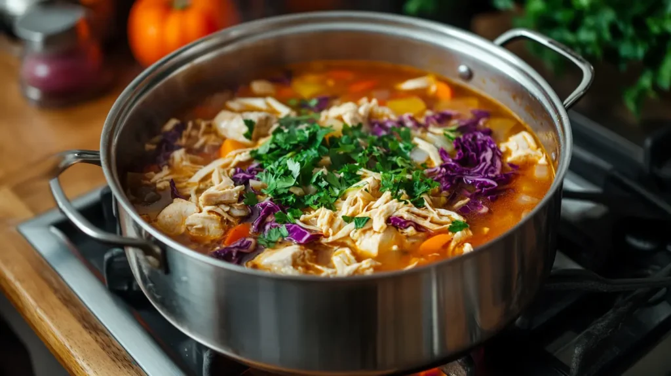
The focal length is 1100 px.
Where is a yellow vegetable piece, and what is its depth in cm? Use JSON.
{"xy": [407, 105], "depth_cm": 74.8}
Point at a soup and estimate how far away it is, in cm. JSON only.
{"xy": [342, 172], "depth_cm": 65.8}
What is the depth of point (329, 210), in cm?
62.8
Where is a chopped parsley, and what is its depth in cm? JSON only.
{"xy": [344, 165], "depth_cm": 66.8}
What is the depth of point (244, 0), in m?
0.888
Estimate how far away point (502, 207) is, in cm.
65.2
